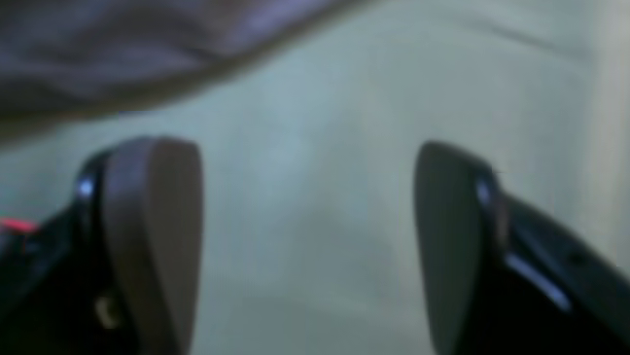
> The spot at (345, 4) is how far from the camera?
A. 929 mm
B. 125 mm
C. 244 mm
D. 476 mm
C
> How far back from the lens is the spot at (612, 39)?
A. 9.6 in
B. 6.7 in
A
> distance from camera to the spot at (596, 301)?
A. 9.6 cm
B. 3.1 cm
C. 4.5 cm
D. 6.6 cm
D
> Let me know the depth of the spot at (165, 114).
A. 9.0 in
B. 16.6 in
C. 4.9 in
A
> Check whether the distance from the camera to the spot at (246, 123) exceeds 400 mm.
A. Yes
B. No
B
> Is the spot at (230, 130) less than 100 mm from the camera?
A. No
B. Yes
A
